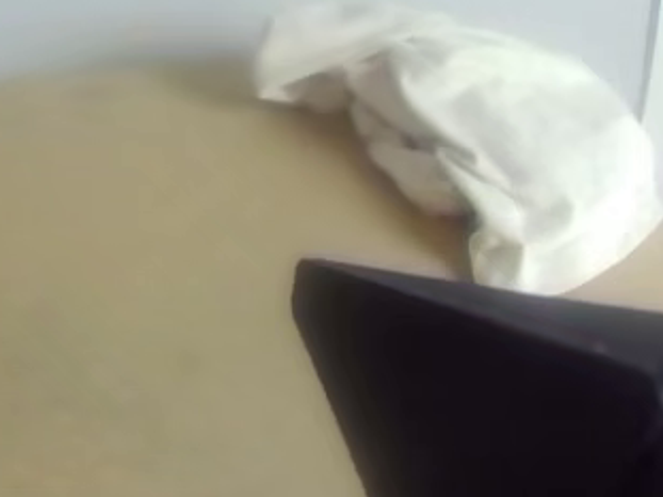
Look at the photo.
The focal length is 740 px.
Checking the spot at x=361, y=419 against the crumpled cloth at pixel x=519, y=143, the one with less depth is the spot at x=361, y=419.
